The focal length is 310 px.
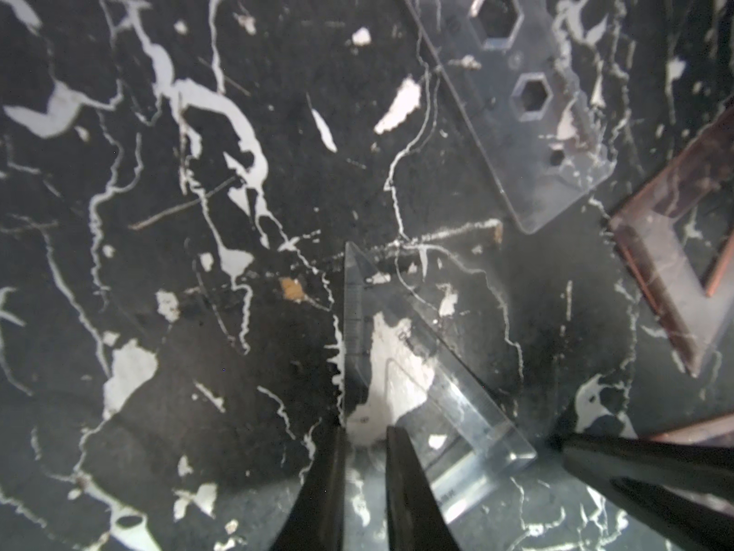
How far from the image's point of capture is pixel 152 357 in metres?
0.080

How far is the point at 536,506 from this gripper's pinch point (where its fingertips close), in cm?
6.6

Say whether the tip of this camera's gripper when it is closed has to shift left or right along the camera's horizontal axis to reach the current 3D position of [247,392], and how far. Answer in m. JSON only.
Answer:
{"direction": "left", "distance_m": 0.033}

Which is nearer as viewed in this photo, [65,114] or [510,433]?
[65,114]

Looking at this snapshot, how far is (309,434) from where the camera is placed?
0.293 ft

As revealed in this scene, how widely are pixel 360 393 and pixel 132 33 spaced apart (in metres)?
0.096

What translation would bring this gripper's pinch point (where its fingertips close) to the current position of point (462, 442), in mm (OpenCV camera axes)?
(30, 0, 1)

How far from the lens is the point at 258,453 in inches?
3.51

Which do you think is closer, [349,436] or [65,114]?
[65,114]

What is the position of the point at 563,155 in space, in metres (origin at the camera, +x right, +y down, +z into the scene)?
(0.053, -0.030, 0.082)

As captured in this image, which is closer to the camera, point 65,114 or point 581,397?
point 65,114

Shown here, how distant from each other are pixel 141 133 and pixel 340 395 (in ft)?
0.255

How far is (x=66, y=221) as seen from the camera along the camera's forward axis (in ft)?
0.231

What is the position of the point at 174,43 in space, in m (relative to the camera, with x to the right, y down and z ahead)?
(-0.042, -0.047, 0.065)

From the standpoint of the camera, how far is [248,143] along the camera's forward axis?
2.83 inches

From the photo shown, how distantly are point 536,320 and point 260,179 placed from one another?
85mm

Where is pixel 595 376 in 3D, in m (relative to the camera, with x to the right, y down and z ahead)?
(0.072, 0.030, 0.098)

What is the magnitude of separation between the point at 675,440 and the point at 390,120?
5.46 inches

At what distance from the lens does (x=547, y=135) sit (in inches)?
3.16

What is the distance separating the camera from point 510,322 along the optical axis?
9.1cm

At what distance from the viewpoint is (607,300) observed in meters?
0.093

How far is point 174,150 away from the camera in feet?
0.230

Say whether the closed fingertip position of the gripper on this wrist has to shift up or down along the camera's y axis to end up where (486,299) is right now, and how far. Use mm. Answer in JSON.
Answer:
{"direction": "up", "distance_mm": 42}

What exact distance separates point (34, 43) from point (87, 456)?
94 millimetres

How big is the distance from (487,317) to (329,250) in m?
0.049
